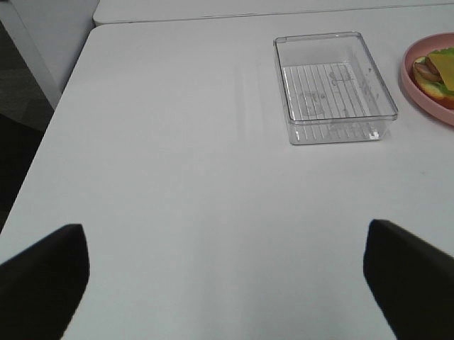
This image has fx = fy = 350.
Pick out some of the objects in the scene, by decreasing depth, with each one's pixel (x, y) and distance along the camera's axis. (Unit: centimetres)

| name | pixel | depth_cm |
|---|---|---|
| pink plate | [425, 45] | 55.9 |
| clear plastic container | [333, 89] | 53.7 |
| sandwich | [433, 73] | 48.5 |

